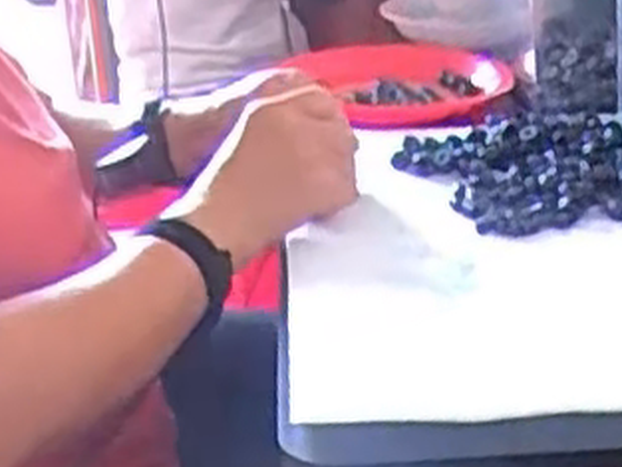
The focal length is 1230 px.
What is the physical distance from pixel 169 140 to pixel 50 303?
12.93 inches

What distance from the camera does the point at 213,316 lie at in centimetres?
87.1

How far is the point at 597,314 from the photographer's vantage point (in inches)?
33.63

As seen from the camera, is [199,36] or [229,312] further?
[199,36]

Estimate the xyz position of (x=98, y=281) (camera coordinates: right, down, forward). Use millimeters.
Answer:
(-128, 29, 754)

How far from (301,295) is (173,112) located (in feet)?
1.02

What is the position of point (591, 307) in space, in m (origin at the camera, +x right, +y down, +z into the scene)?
(0.198, 0.052, 0.854)

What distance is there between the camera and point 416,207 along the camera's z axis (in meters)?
0.93

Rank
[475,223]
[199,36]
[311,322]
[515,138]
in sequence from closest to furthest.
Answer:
[311,322]
[475,223]
[515,138]
[199,36]

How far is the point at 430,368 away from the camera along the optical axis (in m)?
0.85

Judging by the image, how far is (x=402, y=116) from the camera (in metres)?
1.10

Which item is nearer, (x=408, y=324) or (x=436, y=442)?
(x=436, y=442)

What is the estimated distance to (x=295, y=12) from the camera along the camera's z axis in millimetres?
2050

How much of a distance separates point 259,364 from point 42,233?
180 millimetres

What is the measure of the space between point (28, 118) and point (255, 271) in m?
0.20

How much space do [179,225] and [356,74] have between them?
557mm

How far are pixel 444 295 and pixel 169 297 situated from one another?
7.02 inches

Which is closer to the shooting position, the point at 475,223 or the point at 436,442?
the point at 436,442

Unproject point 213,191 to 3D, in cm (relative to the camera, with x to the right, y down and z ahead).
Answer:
(-6.6, -2.8, 85.5)

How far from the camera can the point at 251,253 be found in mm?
843

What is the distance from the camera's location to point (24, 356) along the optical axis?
26.88 inches

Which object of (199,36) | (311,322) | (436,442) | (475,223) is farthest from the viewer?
(199,36)

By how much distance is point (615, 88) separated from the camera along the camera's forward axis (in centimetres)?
105.0
